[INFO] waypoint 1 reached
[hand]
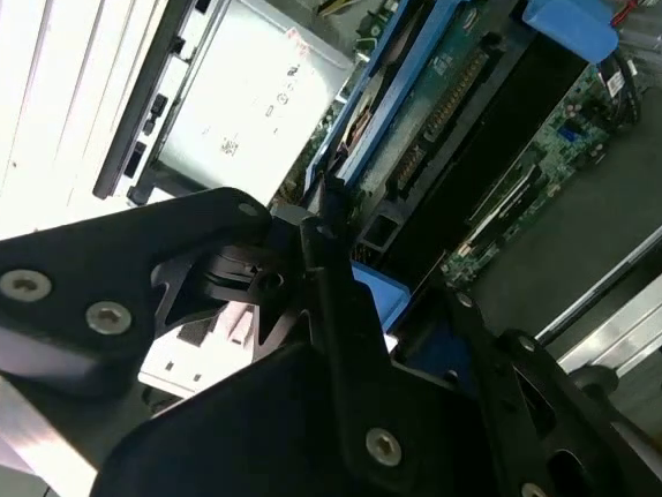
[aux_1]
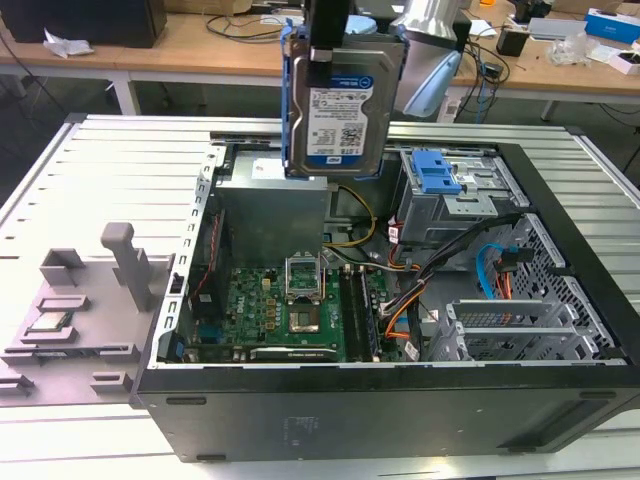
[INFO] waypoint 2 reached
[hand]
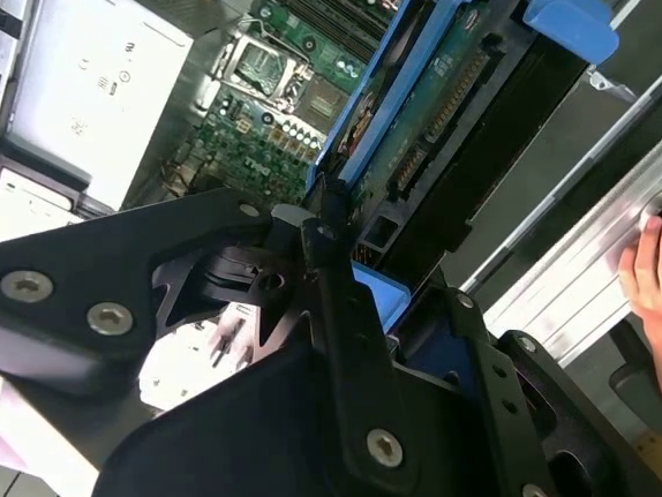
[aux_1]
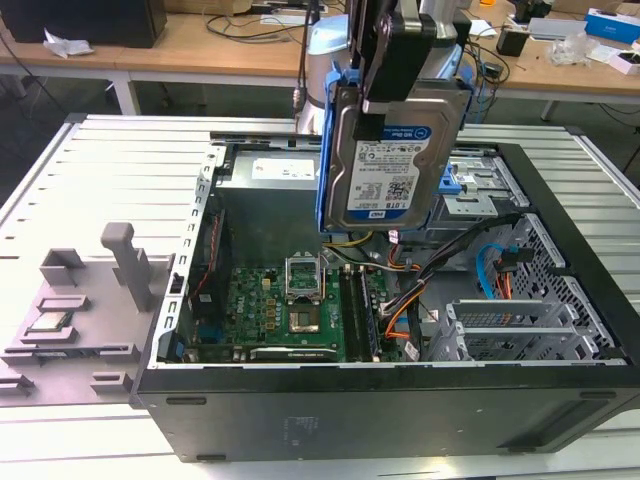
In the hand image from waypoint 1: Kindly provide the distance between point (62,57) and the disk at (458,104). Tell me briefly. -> Around 0.436m.
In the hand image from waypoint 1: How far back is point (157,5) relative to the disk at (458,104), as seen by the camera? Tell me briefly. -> Point (157,5) sits 0.286m further back.
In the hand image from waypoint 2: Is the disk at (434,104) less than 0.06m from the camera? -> no
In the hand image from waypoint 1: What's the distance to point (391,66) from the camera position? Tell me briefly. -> Maybe 0.159m.
